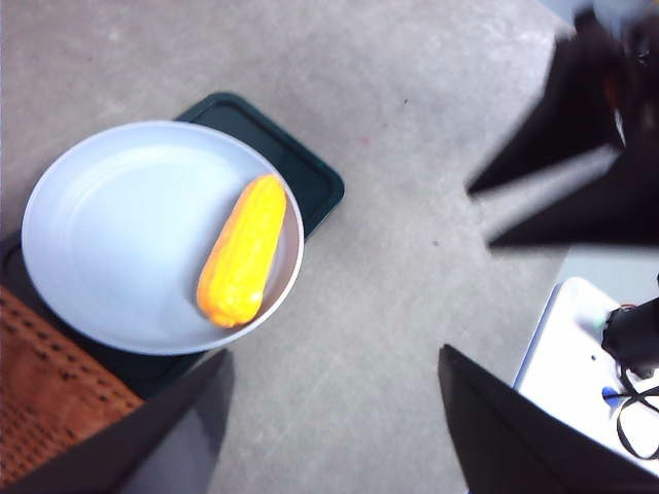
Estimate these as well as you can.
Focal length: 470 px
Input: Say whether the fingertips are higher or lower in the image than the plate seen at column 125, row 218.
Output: The fingertips are lower in the image.
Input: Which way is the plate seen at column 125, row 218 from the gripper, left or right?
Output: Left, as far as I can tell.
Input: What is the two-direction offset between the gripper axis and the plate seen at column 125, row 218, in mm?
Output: Move the gripper 175 millimeters left and 41 millimeters down.
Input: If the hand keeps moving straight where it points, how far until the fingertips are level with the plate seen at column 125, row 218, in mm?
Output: 263 millimeters.
